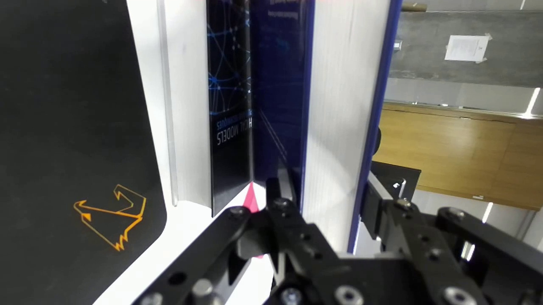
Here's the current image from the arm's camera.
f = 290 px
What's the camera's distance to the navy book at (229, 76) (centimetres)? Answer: Approx. 25.7 cm.
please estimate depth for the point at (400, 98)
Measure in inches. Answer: Approx. 133.3 in.
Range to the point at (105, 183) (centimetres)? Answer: Approx. 20.5 cm.
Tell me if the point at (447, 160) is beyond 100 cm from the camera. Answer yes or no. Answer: Yes.
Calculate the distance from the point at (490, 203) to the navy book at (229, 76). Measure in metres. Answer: Approx. 4.418 m.
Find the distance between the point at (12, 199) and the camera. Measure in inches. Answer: Approx. 5.9 in.
